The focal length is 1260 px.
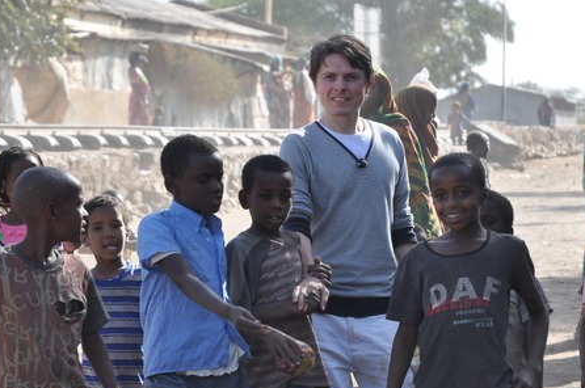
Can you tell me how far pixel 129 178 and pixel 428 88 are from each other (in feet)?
41.4

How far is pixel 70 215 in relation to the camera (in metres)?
4.00

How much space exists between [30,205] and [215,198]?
74 centimetres

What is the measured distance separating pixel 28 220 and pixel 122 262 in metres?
1.40

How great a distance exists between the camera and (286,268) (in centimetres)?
456

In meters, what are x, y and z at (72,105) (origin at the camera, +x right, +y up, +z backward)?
(-5.41, 2.18, -31.37)

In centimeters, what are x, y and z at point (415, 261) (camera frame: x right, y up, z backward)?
(41, -23, -419)

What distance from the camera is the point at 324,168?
15.7 ft

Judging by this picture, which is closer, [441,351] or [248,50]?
[441,351]

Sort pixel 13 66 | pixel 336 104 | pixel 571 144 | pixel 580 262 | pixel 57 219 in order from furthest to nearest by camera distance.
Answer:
pixel 571 144 > pixel 13 66 > pixel 580 262 > pixel 336 104 > pixel 57 219

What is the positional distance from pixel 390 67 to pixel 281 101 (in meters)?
34.8

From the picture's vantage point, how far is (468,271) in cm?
409

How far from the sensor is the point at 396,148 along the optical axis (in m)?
4.99

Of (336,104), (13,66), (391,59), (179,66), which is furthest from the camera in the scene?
(391,59)

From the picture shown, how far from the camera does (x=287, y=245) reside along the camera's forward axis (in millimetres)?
4593

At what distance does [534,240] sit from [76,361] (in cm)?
1673

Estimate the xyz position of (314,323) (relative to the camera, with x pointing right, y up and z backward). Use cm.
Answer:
(8, -49, -476)

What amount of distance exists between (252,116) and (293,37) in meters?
25.1

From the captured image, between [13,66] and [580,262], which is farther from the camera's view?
[13,66]

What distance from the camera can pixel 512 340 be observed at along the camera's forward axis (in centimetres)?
491

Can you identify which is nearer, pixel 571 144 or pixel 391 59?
pixel 571 144

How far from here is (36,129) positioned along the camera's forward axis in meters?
21.2

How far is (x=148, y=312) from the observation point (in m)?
4.45
